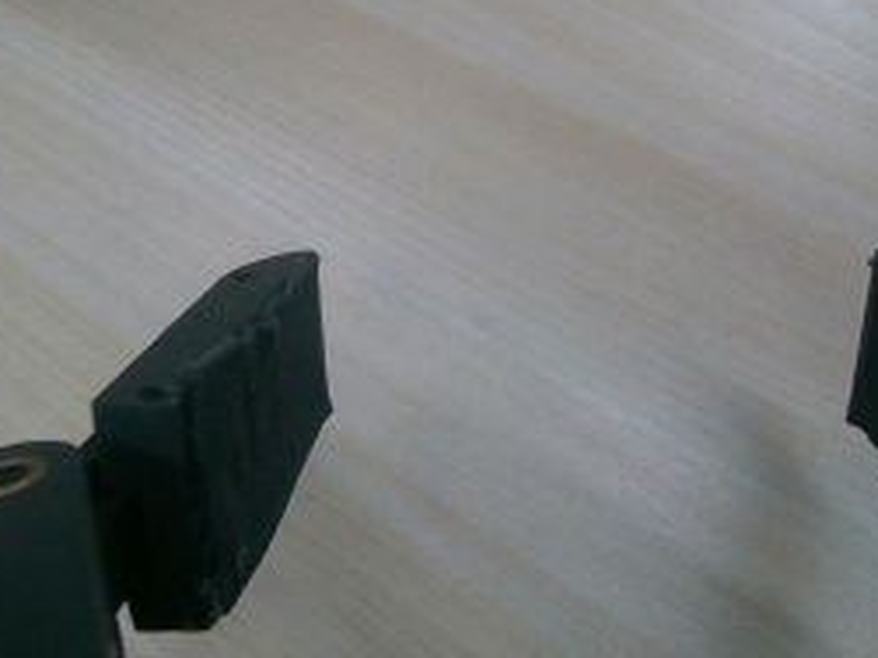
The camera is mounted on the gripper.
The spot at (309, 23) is 0 millimetres above the table.
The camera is 121 millimetres above the table.
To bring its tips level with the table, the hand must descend 20 millimetres.
